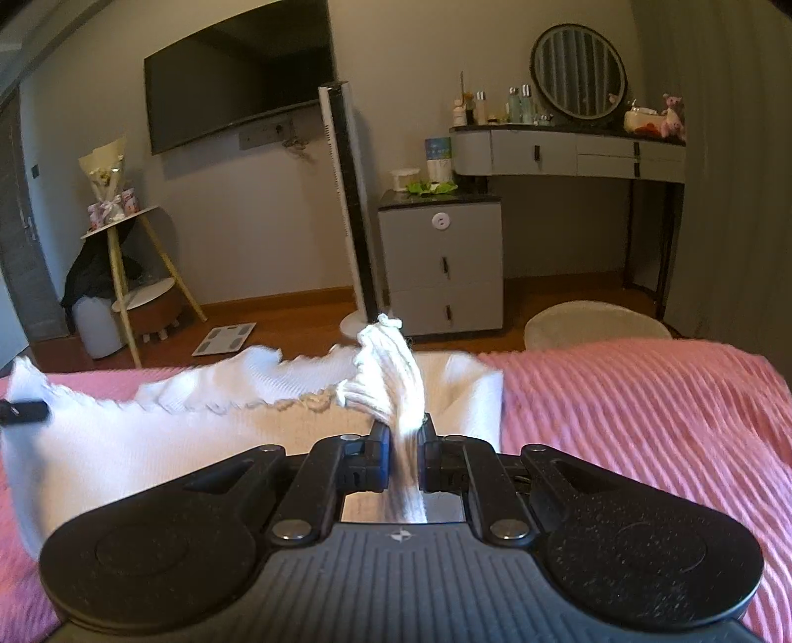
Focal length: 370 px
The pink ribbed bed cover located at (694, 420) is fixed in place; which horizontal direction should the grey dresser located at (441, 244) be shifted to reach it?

Right

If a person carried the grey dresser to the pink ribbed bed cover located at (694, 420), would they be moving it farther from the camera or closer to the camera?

Closer

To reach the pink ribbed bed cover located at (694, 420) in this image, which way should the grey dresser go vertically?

Down

